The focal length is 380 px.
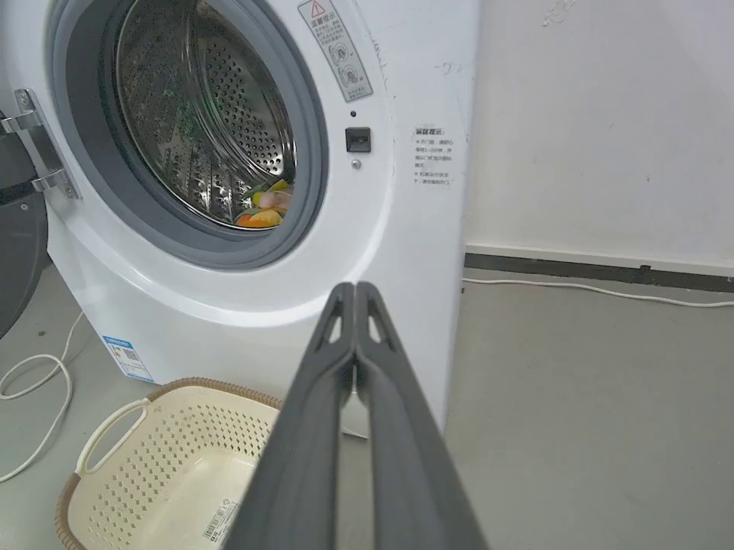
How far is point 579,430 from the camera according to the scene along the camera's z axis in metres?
0.612

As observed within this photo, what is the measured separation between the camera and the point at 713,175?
0.715 meters

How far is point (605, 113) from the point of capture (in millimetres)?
706

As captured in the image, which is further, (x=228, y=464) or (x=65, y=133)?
(x=228, y=464)

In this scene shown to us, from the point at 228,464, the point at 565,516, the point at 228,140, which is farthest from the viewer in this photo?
the point at 228,140

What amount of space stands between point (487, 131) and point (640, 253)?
43.0cm

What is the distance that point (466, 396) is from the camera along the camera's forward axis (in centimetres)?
67.6

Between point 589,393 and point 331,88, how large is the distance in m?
0.653

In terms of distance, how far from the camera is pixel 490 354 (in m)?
0.748

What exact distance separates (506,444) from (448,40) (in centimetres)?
57.3

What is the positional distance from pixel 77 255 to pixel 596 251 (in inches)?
39.28

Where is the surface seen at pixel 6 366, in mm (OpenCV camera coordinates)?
(-829, 211, 787)

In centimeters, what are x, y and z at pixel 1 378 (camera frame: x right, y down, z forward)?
(-80.8, 23.0, 75.6)

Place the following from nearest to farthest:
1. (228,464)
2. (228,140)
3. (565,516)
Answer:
(565,516), (228,464), (228,140)

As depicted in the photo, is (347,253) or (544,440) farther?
(544,440)

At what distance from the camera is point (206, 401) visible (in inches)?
21.42

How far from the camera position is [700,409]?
62.4cm

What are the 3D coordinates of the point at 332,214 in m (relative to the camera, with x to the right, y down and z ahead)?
(-0.036, -0.063, 0.385)

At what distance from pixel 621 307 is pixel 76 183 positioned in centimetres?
101.2

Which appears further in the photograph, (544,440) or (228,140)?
(228,140)

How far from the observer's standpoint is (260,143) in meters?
0.735

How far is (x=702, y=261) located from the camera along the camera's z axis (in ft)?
2.645

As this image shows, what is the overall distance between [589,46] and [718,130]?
28.0cm
